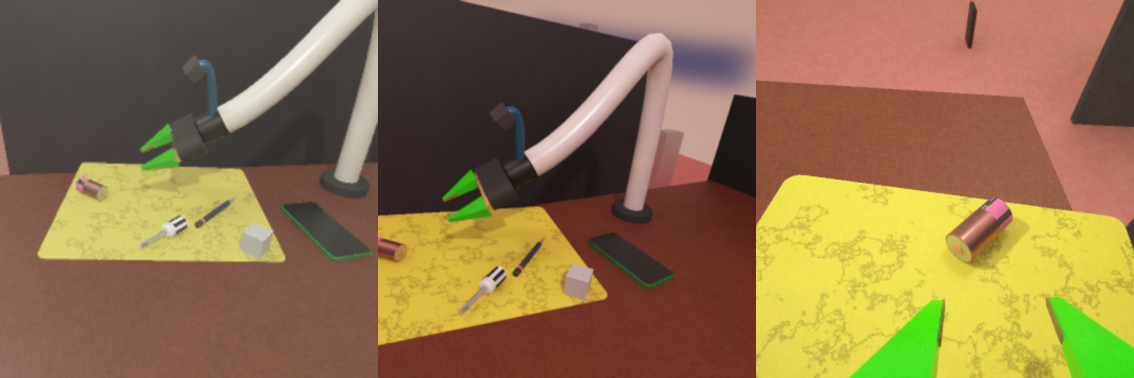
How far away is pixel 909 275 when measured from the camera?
0.222 metres

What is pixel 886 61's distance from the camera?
7.276ft

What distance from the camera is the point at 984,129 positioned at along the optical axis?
1.132 ft

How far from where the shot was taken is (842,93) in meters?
0.364

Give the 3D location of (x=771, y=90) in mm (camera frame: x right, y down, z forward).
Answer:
(-186, -106, 354)

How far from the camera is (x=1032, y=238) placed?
0.823 ft

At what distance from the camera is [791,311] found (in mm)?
200

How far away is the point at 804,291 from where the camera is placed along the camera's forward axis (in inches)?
8.23

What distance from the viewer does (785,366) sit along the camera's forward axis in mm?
180

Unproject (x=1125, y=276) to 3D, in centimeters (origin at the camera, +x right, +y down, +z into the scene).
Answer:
(14.1, 6.8, 23.4)

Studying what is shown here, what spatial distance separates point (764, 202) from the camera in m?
0.254

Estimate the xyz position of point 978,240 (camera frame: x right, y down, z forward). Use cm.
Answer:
(2.5, 3.6, 21.9)
